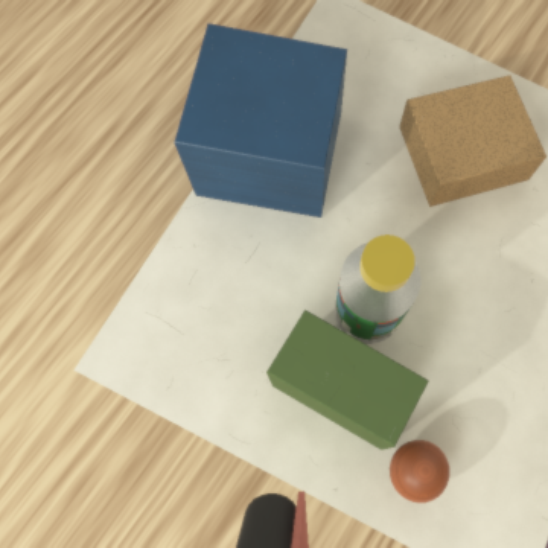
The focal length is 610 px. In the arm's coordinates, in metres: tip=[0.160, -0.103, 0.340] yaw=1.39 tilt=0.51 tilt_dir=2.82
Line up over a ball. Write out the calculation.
Ball: pixel (419, 471)
Where the gripper would land: (354, 478)
Offset right in the picture ~ 0.037 m
Offset up in the picture ~ 0.003 m
Picture right, in the arm's axes = (cos(yaw), sin(yaw)) = (cos(1.39), sin(1.39)) = (0.180, 0.984)
Picture up, in the arm's axes = (-sin(yaw), cos(yaw)) = (-0.984, 0.180)
Move = offset right * picture right + offset up * picture up = 0.037 * (0.180, 0.984) + 0.003 * (-0.984, 0.180) = (0.004, 0.037) m
Goal = tip + move = (0.160, -0.103) + (0.004, 0.037) = (0.164, -0.066) m
Distance to move = sqrt(0.004**2 + 0.037**2) = 0.037 m
Already lined up (within 0.02 m)? 0.037 >= 0.02, so no
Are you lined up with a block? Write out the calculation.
Block: pixel (346, 381)
Where the gripper would land: (354, 478)
Offset right in the picture ~ -0.007 m
Offset up in the picture ~ 0.057 m
Picture right, in the arm's axes = (cos(yaw), sin(yaw)) = (cos(1.39), sin(1.39)) = (0.180, 0.984)
Picture up, in the arm's axes = (-sin(yaw), cos(yaw)) = (-0.984, 0.180)
Move = offset right * picture right + offset up * picture up = -0.007 * (0.180, 0.984) + 0.057 * (-0.984, 0.180) = (-0.057, 0.003) m
Goal = tip + move = (0.160, -0.103) + (-0.057, 0.003) = (0.103, -0.100) m
Distance to move = sqrt((-0.057)**2 + 0.003**2) = 0.057 m
Lined up (within 0.02 m)? 0.057 >= 0.02, so no
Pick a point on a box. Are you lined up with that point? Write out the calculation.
Box: pixel (262, 119)
Where the gripper would land: (354, 478)
Offset right in the picture ~ -0.055 m
Offset up in the picture ~ 0.228 m
Picture right, in the arm's axes = (cos(yaw), sin(yaw)) = (cos(1.39), sin(1.39)) = (0.180, 0.984)
Picture up, in the arm's axes = (-sin(yaw), cos(yaw)) = (-0.984, 0.180)
Move = offset right * picture right + offset up * picture up = -0.055 * (0.180, 0.984) + 0.228 * (-0.984, 0.180) = (-0.234, -0.013) m
Goal = tip + move = (0.160, -0.103) + (-0.234, -0.013) = (-0.074, -0.116) m
Distance to move = sqrt((-0.234)**2 + (-0.013)**2) = 0.234 m
Lined up (within 0.02 m)? 0.234 >= 0.02, so no
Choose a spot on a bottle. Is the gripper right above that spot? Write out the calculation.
Bottle: pixel (376, 288)
Where the gripper would land: (354, 478)
Offset right in the picture ~ 0.010 m
Offset up in the picture ~ 0.103 m
Picture right, in the arm's axes = (cos(yaw), sin(yaw)) = (cos(1.39), sin(1.39)) = (0.180, 0.984)
Picture up, in the arm's axes = (-sin(yaw), cos(yaw)) = (-0.984, 0.180)
Move = offset right * picture right + offset up * picture up = 0.010 * (0.180, 0.984) + 0.103 * (-0.984, 0.180) = (-0.100, 0.028) m
Goal = tip + move = (0.160, -0.103) + (-0.100, 0.028) = (0.060, -0.075) m
Distance to move = sqrt((-0.100)**2 + 0.028**2) = 0.104 m
Lined up (within 0.02 m)? 0.104 >= 0.02, so no
